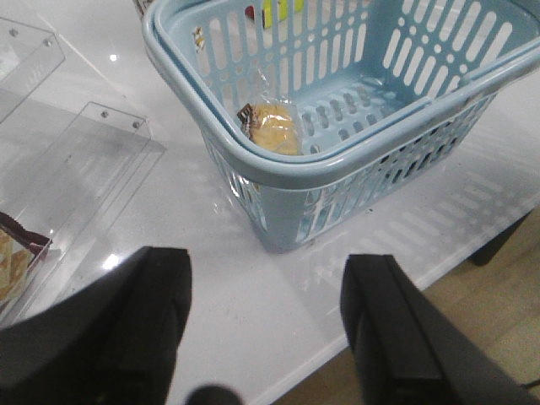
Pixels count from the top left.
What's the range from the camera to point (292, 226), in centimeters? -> 36.7 centimeters from the camera.
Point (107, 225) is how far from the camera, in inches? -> 17.6 inches from the camera.
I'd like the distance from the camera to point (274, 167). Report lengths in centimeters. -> That's 25.6 centimeters.
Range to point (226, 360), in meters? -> Roughly 0.370 meters from the viewpoint.
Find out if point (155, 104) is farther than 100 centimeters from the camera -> No
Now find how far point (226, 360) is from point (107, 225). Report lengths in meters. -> roughly 0.193 meters
